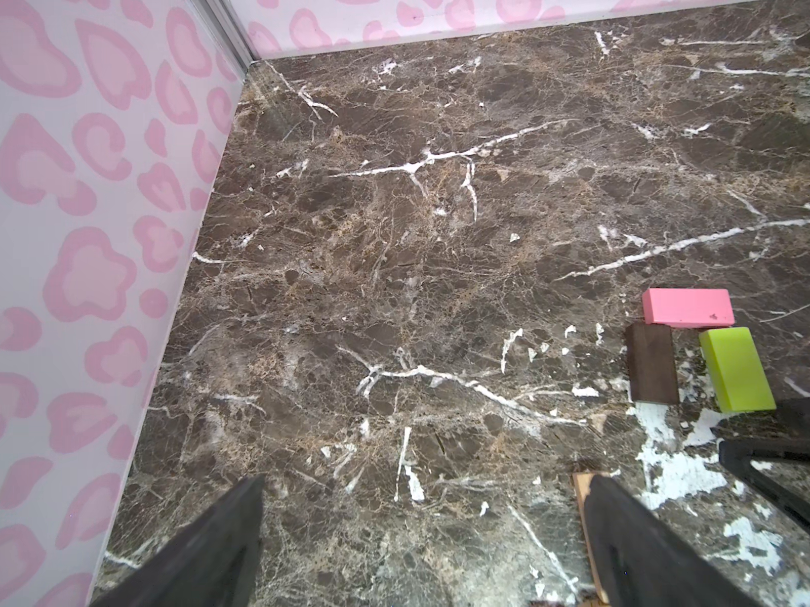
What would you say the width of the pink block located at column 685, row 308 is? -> 3.1 cm.
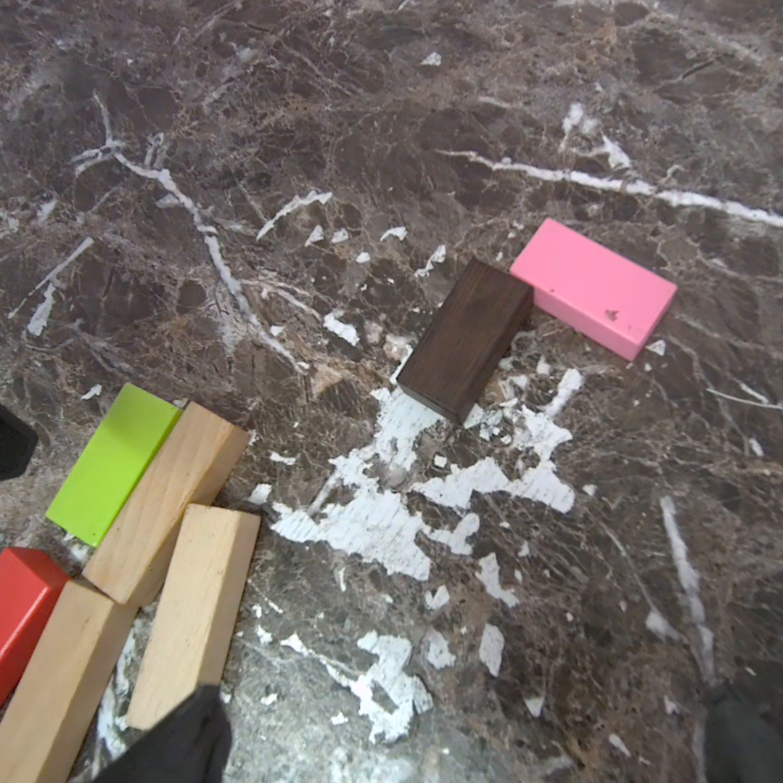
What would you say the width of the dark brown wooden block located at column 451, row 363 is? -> 3.1 cm.
